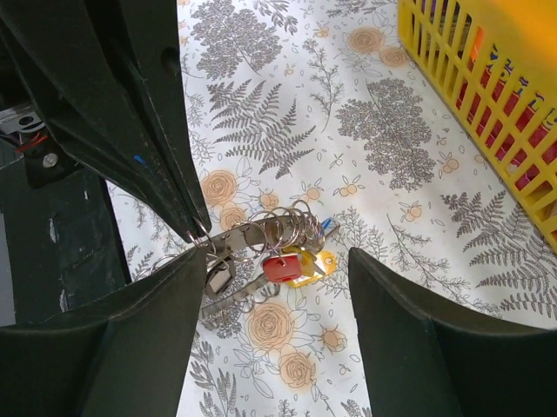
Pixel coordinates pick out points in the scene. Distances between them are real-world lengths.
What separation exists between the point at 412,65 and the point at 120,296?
1.233 ft

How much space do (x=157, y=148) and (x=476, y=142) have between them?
0.28 m

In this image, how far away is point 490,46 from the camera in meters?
0.23

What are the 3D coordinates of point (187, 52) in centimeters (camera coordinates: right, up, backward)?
(-11.6, 20.3, -43.2)

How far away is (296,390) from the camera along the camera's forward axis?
10.72 inches

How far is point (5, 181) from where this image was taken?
16.16 inches

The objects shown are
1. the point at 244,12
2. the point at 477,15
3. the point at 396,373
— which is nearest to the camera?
the point at 396,373

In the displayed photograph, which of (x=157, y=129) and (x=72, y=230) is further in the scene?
(x=72, y=230)

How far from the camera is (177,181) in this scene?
146 mm

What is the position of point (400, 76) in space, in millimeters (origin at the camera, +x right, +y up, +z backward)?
(130, 144, -361)

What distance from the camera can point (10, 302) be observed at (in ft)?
1.14

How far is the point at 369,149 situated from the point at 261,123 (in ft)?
0.39

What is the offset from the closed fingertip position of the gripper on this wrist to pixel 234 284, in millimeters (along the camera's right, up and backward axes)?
(-39, -47, -163)

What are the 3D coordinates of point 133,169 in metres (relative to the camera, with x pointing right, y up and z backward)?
(-0.061, 0.018, -0.143)

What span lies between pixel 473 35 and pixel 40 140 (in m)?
0.46

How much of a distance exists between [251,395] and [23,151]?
394mm

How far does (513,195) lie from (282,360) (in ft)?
0.80

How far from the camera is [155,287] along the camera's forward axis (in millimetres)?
96

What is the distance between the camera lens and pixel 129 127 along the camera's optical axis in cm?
12.5

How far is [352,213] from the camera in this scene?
0.32 metres

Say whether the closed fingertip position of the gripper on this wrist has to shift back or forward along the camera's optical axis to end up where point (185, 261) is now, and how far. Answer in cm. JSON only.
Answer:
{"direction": "back", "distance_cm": 2.7}

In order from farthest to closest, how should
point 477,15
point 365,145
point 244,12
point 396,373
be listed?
point 244,12
point 365,145
point 477,15
point 396,373

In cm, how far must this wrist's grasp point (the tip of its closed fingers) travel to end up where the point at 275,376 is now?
17.4

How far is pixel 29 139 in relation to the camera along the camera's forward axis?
41.7cm

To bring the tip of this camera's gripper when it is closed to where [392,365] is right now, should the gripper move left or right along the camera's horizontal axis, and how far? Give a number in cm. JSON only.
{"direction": "right", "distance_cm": 3.2}

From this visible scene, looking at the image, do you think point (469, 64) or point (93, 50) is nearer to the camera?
point (93, 50)

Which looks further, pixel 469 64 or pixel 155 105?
pixel 469 64
